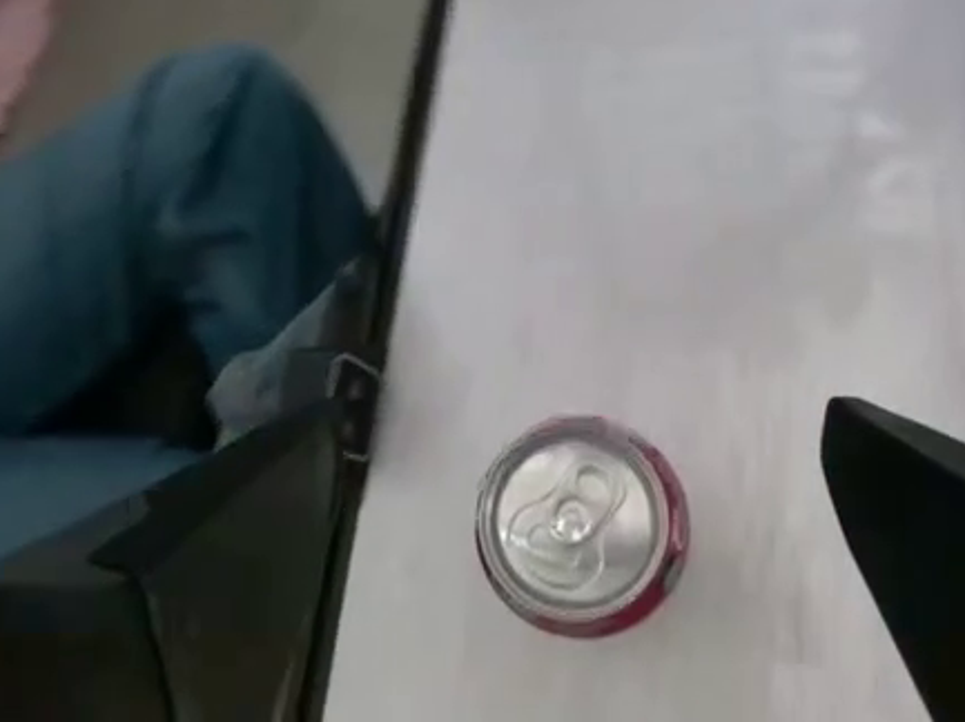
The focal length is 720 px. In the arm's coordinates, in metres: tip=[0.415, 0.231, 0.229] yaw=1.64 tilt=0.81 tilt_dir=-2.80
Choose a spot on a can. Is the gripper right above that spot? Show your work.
Can: at (585, 522)
Going straight down, the gripper lands at: (659, 527)
Gap right in the image ≈ -0.021 m
Gap up in the image ≈ 0.002 m
Image right, in the arm's axes = (cos(yaw), sin(yaw)) = (cos(1.64), sin(1.64)) = (-0.069, 0.998)
Image up, in the arm's axes = (-sin(yaw), cos(yaw)) = (-0.998, -0.069)
Move = gap right × image right + gap up × image up = -0.021 × (-0.069, 0.998) + 0.002 × (-0.998, -0.069) = (-0.001, -0.021) m
Target = tip + move = (0.415, 0.231) + (-0.001, -0.021) = (0.414, 0.210) m
Distance to move = √((-0.001)² + (-0.021)²) = 0.021 m
Lined up (within 0.02 m)? 0.021 ≥ 0.02, so no
